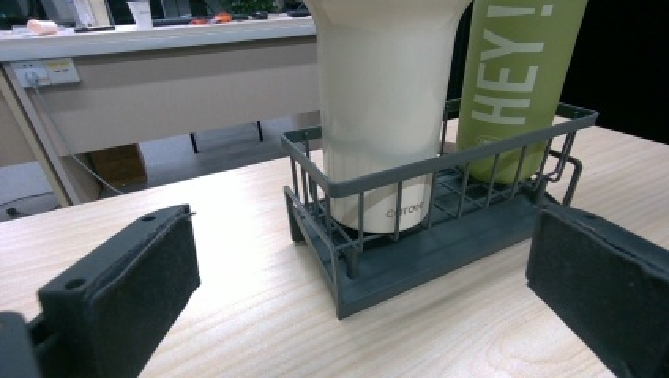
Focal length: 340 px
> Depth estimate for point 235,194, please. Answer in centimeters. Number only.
39.1
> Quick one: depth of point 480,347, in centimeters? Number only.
21.1
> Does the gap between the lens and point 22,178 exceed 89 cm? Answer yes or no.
yes
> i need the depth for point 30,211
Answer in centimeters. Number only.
164.6
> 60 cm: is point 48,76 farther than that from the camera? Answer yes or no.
yes
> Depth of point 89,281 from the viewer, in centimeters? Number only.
5.5
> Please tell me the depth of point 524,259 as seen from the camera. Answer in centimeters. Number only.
27.8
